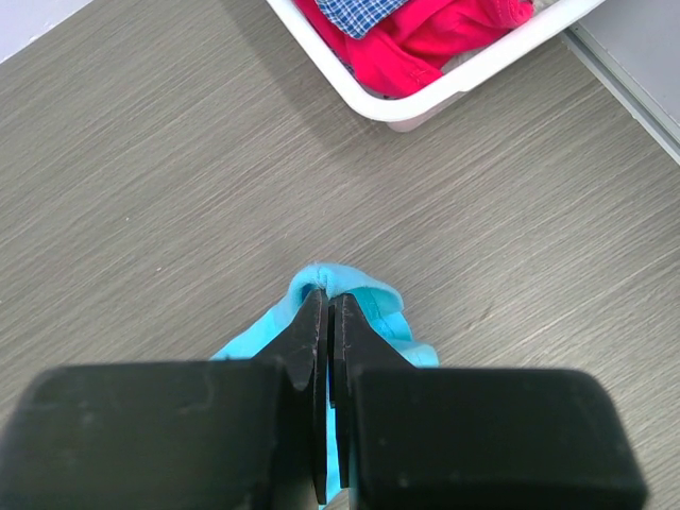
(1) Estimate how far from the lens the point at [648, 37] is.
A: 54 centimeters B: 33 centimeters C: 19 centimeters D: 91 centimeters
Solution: B: 33 centimeters
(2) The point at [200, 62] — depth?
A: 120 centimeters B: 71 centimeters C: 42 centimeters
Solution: C: 42 centimeters
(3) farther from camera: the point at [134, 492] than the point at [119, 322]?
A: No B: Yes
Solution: A: No
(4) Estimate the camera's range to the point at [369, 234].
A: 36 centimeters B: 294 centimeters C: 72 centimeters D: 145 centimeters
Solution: A: 36 centimeters
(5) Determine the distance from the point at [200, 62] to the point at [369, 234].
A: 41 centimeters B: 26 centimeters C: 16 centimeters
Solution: B: 26 centimeters
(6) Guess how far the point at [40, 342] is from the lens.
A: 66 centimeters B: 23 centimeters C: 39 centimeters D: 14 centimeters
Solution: C: 39 centimeters
